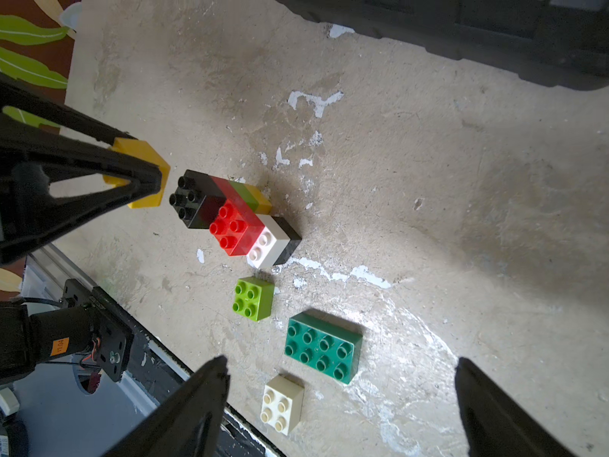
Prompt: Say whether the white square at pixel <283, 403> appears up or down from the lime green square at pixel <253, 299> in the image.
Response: Down

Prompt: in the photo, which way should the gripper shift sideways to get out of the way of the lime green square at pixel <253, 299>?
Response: Right

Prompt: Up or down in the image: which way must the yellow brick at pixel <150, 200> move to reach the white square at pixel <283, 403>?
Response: Down

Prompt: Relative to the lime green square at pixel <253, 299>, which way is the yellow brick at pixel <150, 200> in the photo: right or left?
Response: Left

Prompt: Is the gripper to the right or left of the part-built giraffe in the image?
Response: Right

